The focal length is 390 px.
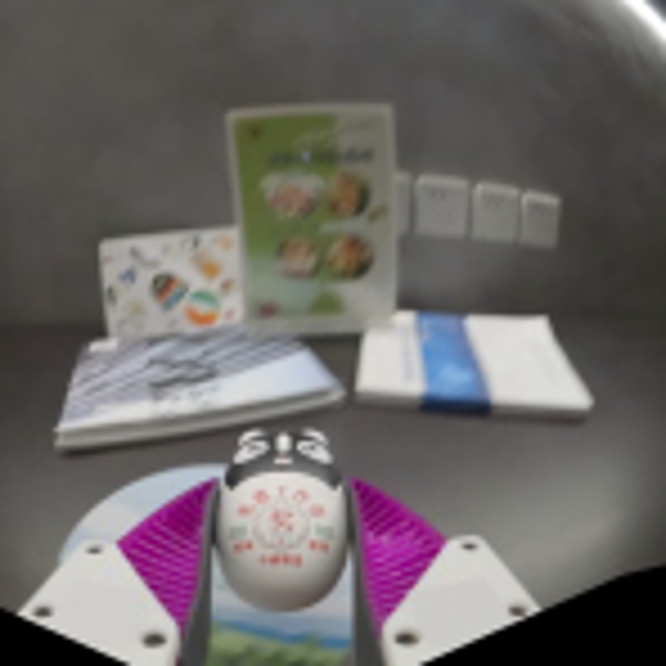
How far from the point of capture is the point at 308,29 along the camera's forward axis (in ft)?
1.49

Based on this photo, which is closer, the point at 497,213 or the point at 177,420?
the point at 177,420

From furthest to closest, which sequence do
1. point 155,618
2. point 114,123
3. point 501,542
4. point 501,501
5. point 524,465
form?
point 114,123
point 524,465
point 501,501
point 501,542
point 155,618

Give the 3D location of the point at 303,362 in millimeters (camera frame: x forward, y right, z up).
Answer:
(484, -35, -36)

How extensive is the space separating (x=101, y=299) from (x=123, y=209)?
0.16 metres

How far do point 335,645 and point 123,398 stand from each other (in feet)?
1.10

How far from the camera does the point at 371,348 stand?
1.644ft

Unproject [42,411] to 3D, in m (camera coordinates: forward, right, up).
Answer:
(0.362, -0.335, -0.095)

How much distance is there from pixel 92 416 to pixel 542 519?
1.460 ft

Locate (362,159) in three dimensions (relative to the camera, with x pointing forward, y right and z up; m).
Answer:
(0.476, 0.044, 0.223)

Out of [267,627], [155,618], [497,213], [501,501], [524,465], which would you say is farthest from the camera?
[497,213]

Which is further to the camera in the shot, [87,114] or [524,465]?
[87,114]

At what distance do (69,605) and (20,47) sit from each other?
0.79 meters

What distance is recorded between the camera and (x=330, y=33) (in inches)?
18.13

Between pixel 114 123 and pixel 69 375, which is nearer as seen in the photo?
pixel 69 375

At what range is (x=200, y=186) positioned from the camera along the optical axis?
534 millimetres

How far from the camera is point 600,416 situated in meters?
0.41

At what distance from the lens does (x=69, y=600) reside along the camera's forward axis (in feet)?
0.19

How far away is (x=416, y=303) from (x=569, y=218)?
1.168ft

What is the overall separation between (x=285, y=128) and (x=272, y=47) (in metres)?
0.16

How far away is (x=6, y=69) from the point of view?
37.3 cm

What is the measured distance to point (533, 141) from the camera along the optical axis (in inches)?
21.99

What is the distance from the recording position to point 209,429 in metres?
0.37
